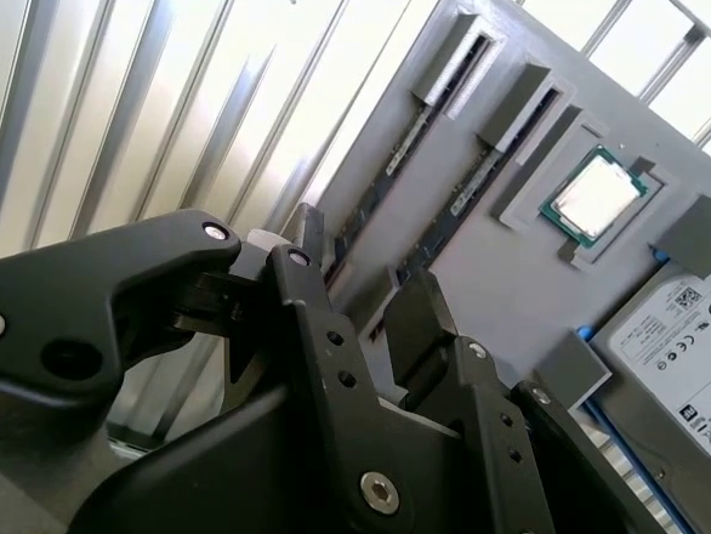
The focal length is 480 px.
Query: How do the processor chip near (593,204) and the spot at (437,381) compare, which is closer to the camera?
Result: the spot at (437,381)
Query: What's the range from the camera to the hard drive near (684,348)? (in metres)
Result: about 0.224 m
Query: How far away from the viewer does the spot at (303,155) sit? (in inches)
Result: about 8.7 in
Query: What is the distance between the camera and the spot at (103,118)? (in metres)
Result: about 0.205 m
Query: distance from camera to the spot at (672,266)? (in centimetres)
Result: about 24.7 cm
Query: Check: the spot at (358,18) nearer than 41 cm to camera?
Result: yes
